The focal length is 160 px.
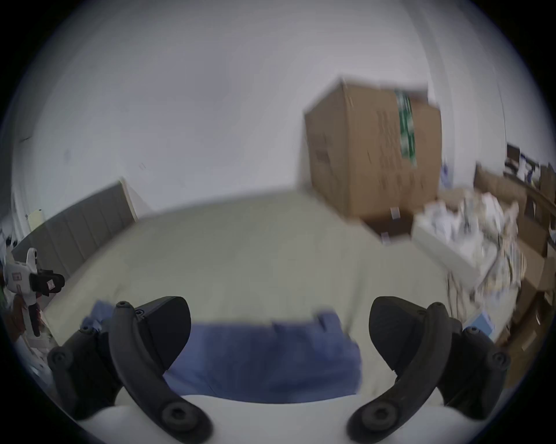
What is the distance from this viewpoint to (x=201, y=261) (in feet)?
1.530

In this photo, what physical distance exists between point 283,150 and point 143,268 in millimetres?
1008

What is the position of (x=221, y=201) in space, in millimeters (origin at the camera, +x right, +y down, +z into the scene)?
(-373, -142, 1051)

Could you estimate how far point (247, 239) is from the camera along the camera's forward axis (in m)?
0.554

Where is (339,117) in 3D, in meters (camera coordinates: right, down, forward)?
(0.215, -0.367, 0.474)

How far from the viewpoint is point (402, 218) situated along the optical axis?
0.547m

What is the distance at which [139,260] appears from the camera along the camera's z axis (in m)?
0.490

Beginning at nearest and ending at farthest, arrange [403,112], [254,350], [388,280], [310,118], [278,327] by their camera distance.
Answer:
[254,350] < [278,327] < [388,280] < [403,112] < [310,118]

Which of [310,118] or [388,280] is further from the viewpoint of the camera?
[310,118]

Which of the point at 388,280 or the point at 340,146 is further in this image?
the point at 340,146

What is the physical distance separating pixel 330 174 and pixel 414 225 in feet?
1.364

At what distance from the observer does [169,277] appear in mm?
399

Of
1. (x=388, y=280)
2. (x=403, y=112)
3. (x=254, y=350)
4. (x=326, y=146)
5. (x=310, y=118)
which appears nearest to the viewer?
(x=254, y=350)

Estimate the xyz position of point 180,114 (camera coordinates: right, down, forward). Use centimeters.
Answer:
(-66.4, -73.5, 83.7)

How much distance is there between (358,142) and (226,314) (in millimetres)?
607

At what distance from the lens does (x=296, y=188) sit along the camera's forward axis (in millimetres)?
1099

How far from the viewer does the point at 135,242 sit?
0.649m

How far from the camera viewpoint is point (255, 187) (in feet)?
3.645

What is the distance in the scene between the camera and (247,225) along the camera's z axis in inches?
25.91

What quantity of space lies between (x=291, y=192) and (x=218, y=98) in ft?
2.631

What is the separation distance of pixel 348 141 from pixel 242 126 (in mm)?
744

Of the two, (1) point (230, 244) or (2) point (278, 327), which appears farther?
(1) point (230, 244)
